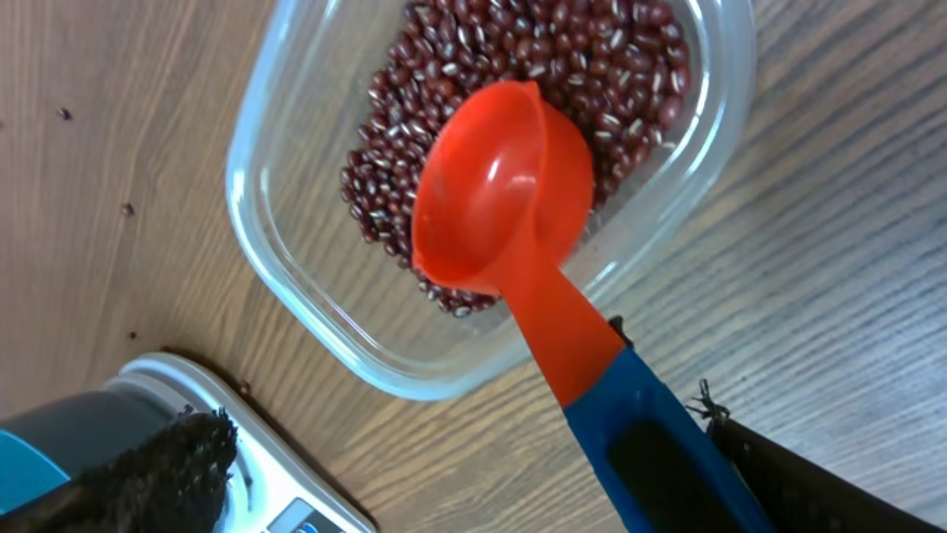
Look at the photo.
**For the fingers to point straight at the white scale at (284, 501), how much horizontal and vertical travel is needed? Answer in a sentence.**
Shift 12.8 cm to the left and 21.2 cm down.

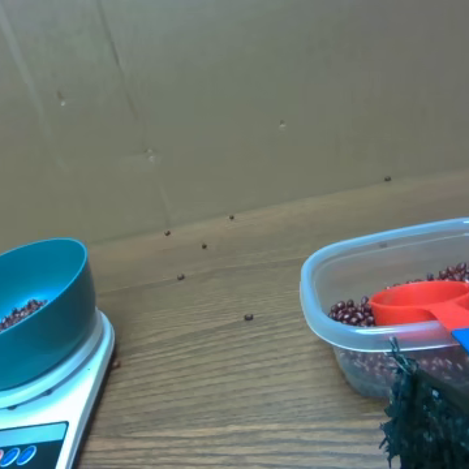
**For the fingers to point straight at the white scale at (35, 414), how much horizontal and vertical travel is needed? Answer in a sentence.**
Shift 12.5 cm to the left and 20.1 cm down.

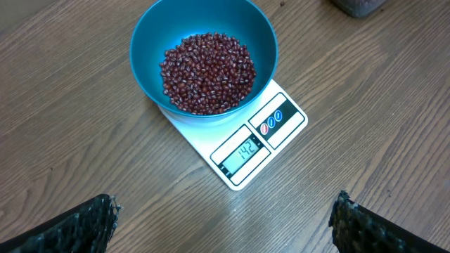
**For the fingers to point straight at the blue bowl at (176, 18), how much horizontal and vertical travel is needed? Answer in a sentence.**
Shift 6.6 cm to the left and 6.9 cm up.

